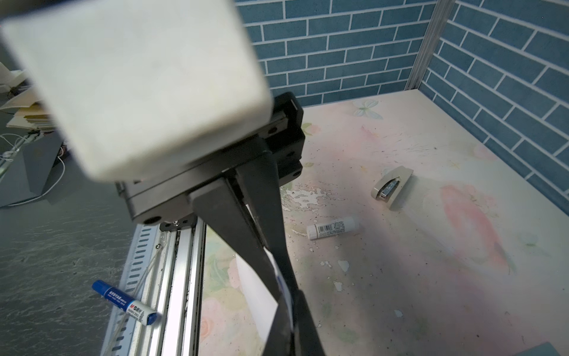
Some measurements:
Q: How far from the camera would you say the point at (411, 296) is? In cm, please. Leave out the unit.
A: 32.5
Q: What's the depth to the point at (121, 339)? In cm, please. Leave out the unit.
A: 30.8
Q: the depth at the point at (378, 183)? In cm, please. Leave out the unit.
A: 43.0
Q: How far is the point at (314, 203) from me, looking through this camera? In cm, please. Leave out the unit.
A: 44.1
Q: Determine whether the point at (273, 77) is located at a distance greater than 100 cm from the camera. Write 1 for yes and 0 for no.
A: 0
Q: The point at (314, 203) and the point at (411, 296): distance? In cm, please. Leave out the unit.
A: 22.5
